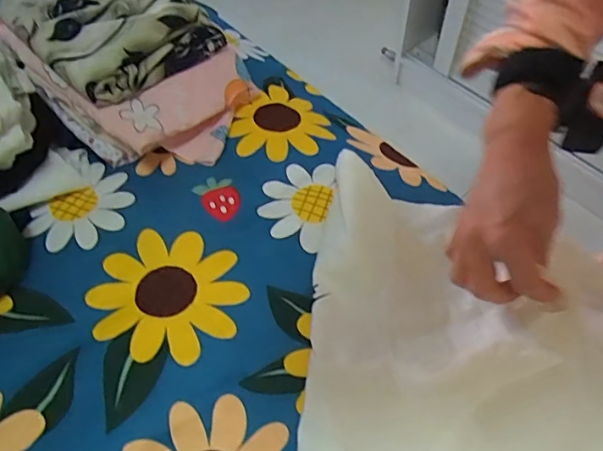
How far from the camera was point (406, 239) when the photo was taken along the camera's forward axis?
518 mm

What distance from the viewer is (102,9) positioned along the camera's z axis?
0.58 metres

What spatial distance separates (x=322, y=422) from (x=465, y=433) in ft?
0.39

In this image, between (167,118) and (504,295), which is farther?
(167,118)

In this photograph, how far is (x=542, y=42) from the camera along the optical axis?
1.181ft

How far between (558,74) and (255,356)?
35.6 cm

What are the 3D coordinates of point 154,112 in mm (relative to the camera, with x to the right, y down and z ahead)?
(-172, -132, 566)

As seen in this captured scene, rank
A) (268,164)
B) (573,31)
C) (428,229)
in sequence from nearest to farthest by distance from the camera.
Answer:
(573,31)
(428,229)
(268,164)

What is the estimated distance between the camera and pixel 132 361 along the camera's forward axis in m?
0.47

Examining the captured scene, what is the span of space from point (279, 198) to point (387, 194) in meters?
0.13

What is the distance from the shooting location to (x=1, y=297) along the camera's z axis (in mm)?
524

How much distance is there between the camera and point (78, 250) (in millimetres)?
550

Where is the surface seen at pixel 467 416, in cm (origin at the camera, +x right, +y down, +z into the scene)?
(13.6, 15.7, 40.0)

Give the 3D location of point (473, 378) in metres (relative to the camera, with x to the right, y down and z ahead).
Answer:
(0.142, 0.126, 0.399)

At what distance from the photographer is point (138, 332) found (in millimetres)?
488

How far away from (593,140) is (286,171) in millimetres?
330

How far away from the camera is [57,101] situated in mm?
602

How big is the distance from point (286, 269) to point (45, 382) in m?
0.26

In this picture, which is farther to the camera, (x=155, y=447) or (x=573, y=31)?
(x=155, y=447)

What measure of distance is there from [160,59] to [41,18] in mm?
147

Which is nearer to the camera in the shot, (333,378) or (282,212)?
(333,378)

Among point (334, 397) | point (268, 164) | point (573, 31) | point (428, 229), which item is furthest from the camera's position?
point (268, 164)

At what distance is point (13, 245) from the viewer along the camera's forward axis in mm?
530
